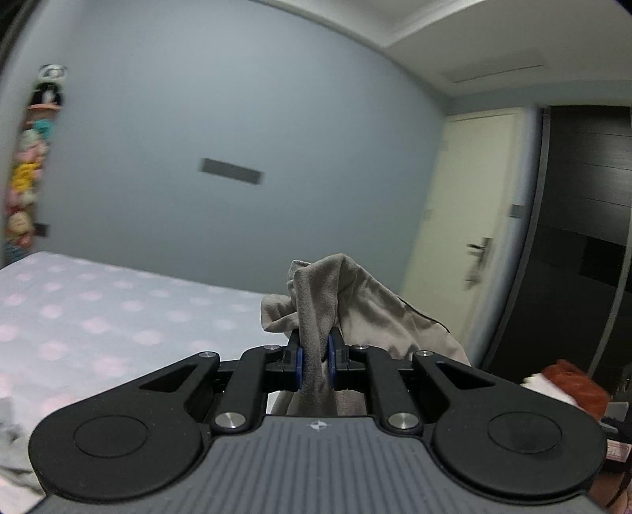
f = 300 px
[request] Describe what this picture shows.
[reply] A black gripper holds up a crumpled grey-beige cloth in a bedroom with a bed, a stack of soft toys, a pale door and a dark wardrobe.
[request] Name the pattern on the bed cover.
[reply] Pale pink spots
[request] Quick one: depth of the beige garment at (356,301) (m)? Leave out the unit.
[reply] 0.19
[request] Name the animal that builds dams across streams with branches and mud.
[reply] The beaver
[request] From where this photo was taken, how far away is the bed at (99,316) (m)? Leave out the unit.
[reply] 0.62
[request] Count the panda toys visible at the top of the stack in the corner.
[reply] There is one panda toy.
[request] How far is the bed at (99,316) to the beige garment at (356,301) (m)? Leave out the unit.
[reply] 0.75
